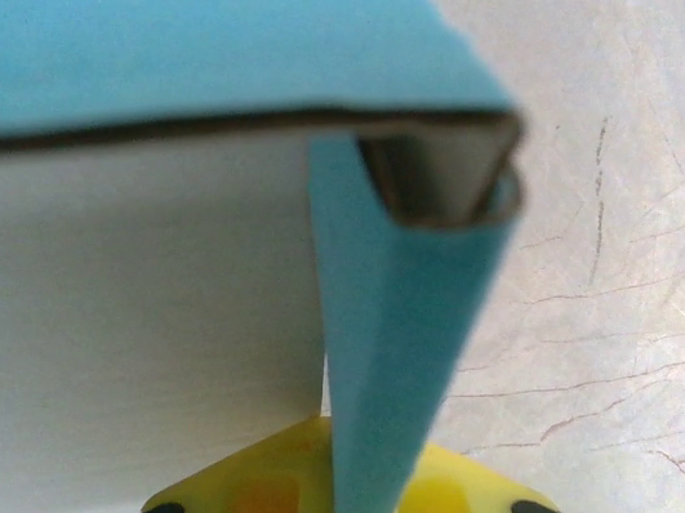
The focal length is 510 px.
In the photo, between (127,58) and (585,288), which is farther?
(585,288)

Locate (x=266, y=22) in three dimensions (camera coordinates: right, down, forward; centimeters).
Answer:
(-1.9, -5.8, 12.4)

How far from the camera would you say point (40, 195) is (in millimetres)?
119

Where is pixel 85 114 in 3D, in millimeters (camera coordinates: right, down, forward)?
(-60, -33, 117)

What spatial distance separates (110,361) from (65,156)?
52 millimetres

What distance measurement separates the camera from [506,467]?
14.5 centimetres

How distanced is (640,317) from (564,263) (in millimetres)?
32

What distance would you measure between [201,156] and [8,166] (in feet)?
0.146

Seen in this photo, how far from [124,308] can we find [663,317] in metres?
0.152

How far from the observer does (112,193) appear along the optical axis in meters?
0.123

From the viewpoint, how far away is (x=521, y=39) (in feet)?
0.420

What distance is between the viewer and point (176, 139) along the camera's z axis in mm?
124

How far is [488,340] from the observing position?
0.138 metres

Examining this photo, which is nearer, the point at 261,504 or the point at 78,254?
the point at 261,504

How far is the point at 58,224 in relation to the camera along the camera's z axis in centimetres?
12.1

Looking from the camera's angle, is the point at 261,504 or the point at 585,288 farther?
the point at 585,288

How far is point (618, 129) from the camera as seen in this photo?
138mm
